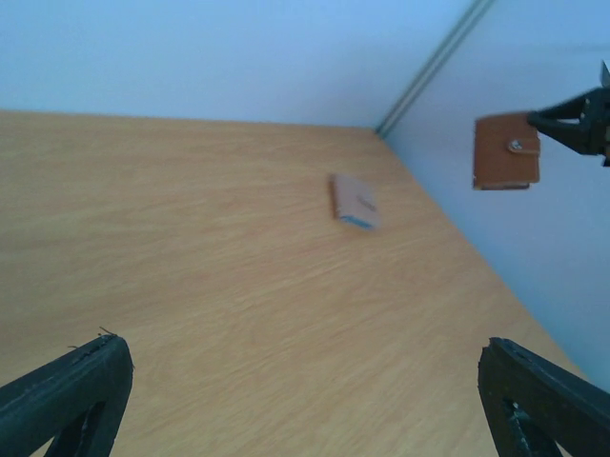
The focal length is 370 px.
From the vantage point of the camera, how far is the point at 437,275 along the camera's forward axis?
63.4 cm

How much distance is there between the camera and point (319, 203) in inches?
23.85

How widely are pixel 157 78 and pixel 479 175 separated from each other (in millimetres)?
460

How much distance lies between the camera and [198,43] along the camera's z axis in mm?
497

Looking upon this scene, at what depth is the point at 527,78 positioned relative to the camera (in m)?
0.700

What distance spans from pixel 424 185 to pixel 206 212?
0.582 metres

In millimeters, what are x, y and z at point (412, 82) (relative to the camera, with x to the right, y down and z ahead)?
(250, -326, 843)

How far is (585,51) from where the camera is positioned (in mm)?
635

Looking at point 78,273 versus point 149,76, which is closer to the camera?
point 78,273

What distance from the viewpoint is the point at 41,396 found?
6.5cm

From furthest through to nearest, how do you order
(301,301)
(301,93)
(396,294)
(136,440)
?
(301,93) → (396,294) → (301,301) → (136,440)

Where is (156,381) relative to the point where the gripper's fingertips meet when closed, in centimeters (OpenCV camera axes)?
(-12.7, 10.1, 22.6)

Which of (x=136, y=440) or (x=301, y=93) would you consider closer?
(x=136, y=440)

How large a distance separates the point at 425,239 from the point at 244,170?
359 millimetres

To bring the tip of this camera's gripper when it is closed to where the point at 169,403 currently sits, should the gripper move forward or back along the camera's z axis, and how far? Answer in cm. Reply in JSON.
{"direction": "forward", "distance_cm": 22.0}

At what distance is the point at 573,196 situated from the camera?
676 millimetres

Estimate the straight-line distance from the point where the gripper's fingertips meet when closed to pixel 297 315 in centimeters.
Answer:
35.3

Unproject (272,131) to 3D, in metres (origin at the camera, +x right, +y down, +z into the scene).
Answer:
(-0.054, -0.171, 0.677)

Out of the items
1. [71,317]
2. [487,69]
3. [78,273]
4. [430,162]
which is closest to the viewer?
[71,317]

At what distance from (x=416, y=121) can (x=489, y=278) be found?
39.0 cm

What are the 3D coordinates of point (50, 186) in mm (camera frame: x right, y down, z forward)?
(-267, -42, 392)

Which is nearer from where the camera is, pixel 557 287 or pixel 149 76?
pixel 149 76

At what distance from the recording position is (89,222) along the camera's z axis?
387mm

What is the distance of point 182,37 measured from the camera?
478mm

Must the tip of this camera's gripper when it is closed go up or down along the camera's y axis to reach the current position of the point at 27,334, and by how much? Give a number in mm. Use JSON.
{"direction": "down", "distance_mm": 54}

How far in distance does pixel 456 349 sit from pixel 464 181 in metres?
0.411

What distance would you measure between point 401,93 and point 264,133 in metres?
0.387
